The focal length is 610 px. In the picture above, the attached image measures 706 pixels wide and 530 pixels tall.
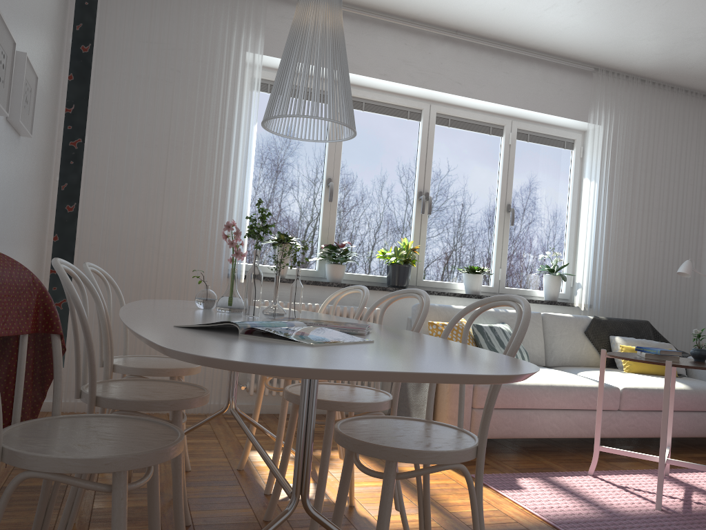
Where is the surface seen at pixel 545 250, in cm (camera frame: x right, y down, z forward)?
(167, -21, 528)

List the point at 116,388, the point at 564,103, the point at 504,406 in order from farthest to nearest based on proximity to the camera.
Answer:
1. the point at 564,103
2. the point at 504,406
3. the point at 116,388

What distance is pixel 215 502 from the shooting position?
96.6 inches

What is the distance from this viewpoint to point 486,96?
478 centimetres

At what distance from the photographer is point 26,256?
121 inches

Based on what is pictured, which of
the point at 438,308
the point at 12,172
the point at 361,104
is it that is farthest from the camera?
the point at 361,104

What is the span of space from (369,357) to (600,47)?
14.7 ft

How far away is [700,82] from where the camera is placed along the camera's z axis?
524 centimetres

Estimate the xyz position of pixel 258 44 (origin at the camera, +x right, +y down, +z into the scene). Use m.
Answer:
(-0.64, -1.55, 4.10)

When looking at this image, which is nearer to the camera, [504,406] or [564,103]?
[504,406]

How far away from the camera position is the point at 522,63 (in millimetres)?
4887

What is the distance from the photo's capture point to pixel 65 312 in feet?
12.5

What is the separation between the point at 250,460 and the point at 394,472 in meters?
1.73

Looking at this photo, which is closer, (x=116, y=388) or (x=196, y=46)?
(x=116, y=388)

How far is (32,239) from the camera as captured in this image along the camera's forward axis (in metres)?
3.18

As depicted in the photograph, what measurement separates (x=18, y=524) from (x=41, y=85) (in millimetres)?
2068

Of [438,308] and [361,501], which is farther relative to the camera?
[438,308]

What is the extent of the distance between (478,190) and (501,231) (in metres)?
0.39

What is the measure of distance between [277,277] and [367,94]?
2.94 m

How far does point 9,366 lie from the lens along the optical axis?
1.54 meters

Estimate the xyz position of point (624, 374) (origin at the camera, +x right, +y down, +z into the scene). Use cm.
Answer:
(188, 68, 423)

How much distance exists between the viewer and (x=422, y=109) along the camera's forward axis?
4.85m

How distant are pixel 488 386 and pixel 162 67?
9.22 feet
